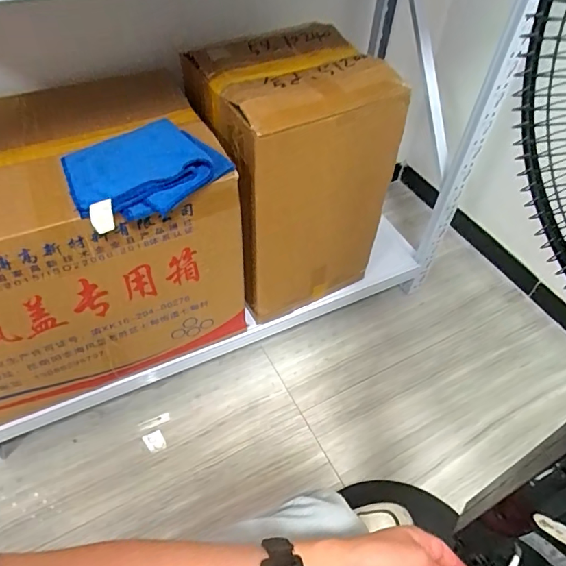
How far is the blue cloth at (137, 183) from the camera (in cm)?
69.7
